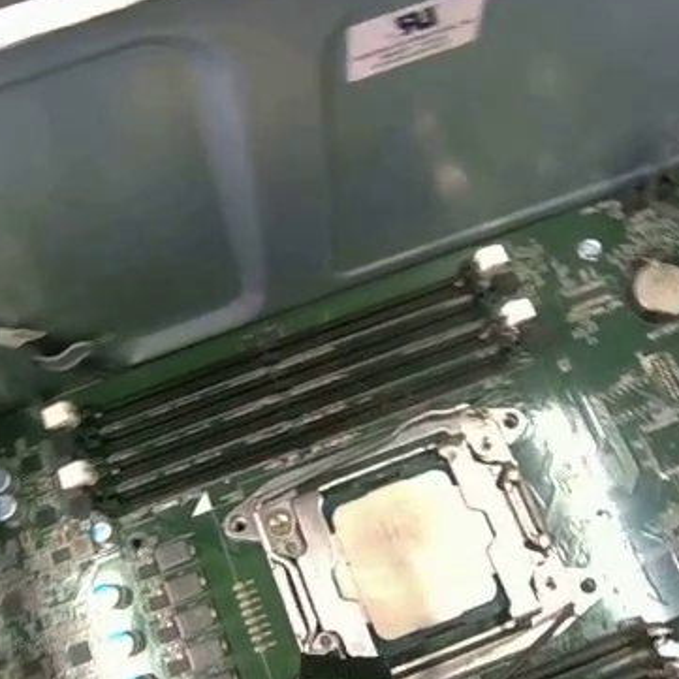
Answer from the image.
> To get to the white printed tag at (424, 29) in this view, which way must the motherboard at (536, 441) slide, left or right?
left
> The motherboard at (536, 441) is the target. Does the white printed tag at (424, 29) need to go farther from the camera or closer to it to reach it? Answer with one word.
farther
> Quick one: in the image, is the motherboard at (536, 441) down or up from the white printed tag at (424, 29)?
down
